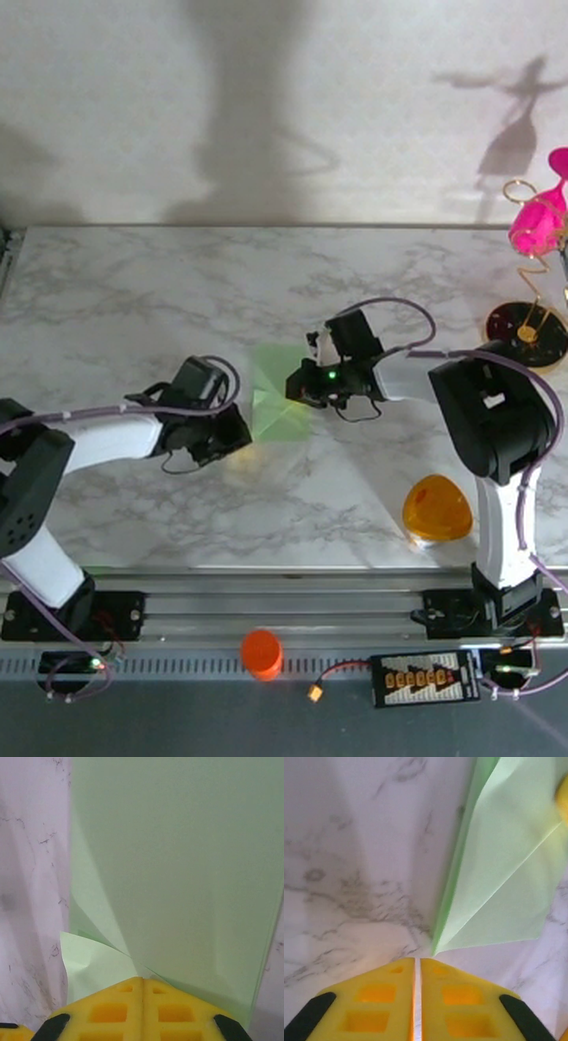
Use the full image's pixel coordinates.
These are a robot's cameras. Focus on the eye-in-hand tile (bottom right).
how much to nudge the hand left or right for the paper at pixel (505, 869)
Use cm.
4.2cm to the right
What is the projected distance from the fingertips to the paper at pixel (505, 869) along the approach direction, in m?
approximately 0.037m
